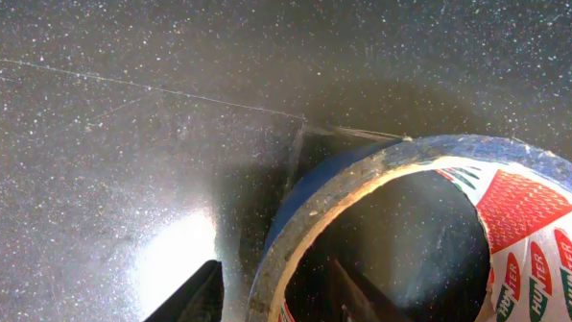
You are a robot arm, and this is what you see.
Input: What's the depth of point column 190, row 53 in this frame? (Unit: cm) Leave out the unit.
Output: 11.6
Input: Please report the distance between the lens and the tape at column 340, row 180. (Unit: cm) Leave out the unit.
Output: 6.5
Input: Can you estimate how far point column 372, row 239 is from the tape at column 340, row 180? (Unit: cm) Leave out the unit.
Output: 6.0
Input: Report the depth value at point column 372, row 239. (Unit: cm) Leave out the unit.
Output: 11.5
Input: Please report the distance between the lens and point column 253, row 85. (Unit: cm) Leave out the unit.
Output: 11.6
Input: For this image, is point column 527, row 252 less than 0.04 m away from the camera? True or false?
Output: false
